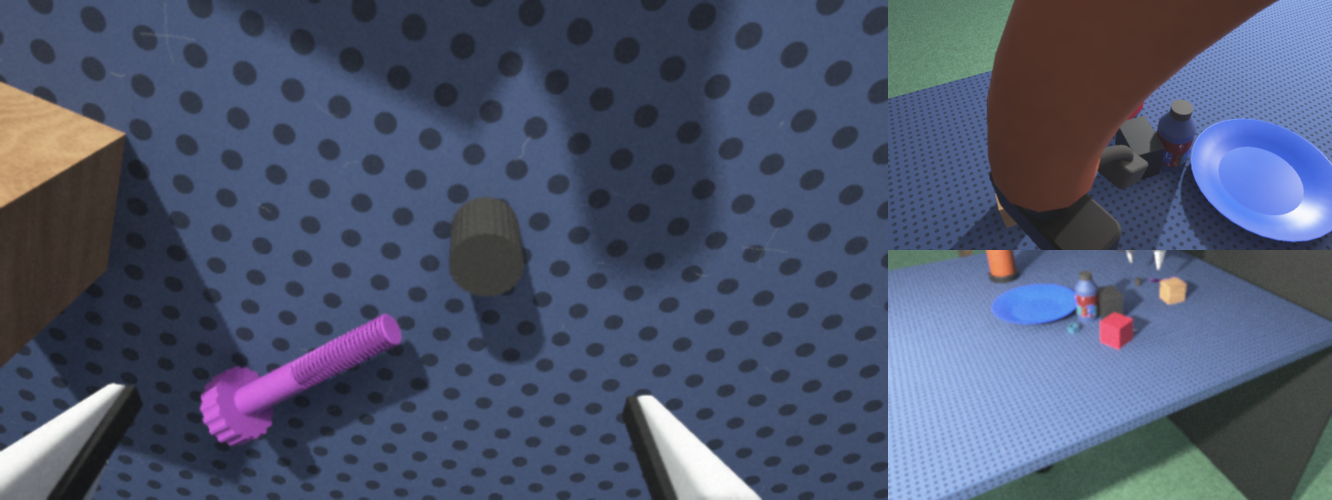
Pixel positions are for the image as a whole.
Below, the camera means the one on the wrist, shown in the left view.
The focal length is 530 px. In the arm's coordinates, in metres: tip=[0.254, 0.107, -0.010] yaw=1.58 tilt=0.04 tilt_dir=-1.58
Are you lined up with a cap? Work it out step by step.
Cap: pixel (487, 248)
Going straight down, the gripper lands at: (415, 235)
Offset right in the image ~ 0.019 m
Offset up in the image ~ 0.009 m (measured parallel to the ground, though from here the point appears below the landing spot)
Image right, in the arm's axes = (cos(yaw), sin(yaw)) = (cos(1.58), sin(1.58)) = (-0.009, 1.000)
Image up, in the arm's axes = (-sin(yaw), cos(yaw)) = (-1.000, -0.009)
Move = offset right * image right + offset up * image up = 0.019 * (-0.009, 1.000) + 0.009 * (-1.000, -0.009) = (-0.009, 0.019) m
Goal = tip + move = (0.254, 0.107) + (-0.009, 0.019) = (0.245, 0.126) m
Length of the move = sqrt((-0.009)**2 + 0.019**2) = 0.021 m
Lined up (within 0.02 m)? 0.021 >= 0.02, so no
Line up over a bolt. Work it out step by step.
Bolt: pixel (246, 402)
Going straight down, the gripper lands at: (415, 235)
Offset right in the image ~ -0.051 m
Offset up in the image ~ -0.054 m
Image right, in the arm's axes = (cos(yaw), sin(yaw)) = (cos(1.58), sin(1.58)) = (-0.009, 1.000)
Image up, in the arm's axes = (-sin(yaw), cos(yaw)) = (-1.000, -0.009)
Move = offset right * image right + offset up * image up = -0.051 * (-0.009, 1.000) + (-0.054) * (-1.000, -0.009) = (0.054, -0.051) m
Goal = tip + move = (0.254, 0.107) + (0.054, -0.051) = (0.308, 0.056) m
Length of the move = sqrt(0.054**2 + (-0.051)**2) = 0.074 m
Lined up before moving (within 0.02 m)? 0.074 >= 0.02, so no
